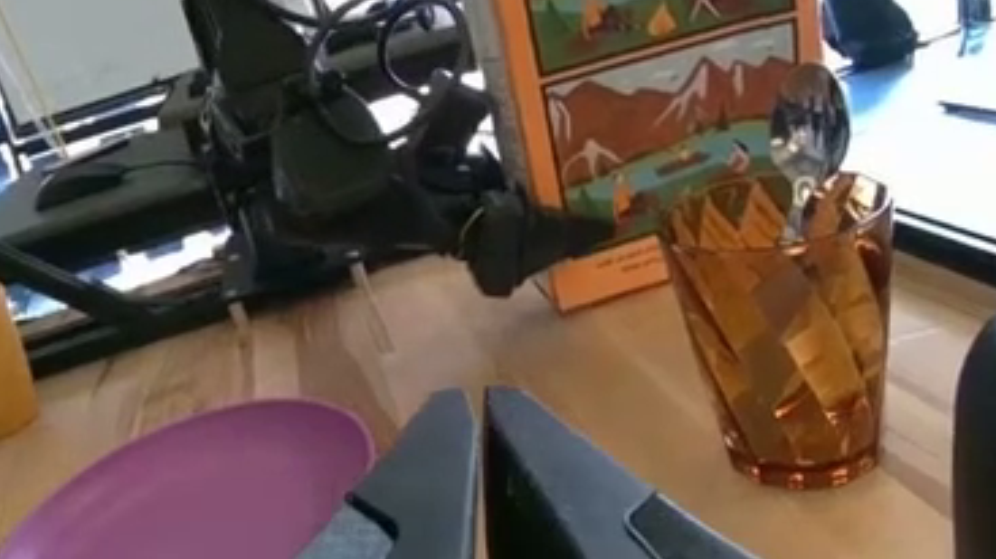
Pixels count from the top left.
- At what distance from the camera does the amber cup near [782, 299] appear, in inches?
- 12.8in
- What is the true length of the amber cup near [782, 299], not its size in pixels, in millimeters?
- 129mm
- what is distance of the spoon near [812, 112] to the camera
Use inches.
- 14.1in
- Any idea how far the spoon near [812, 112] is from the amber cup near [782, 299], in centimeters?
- 8.7cm
